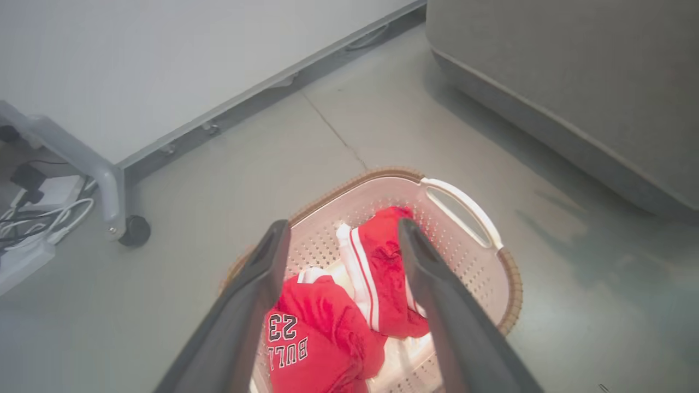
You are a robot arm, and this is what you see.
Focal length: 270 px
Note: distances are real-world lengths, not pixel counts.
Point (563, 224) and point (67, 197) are 112.8 cm apart.
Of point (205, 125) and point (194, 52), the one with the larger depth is point (205, 125).
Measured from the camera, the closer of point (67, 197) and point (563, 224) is point (563, 224).
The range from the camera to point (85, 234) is 62.2 cm.
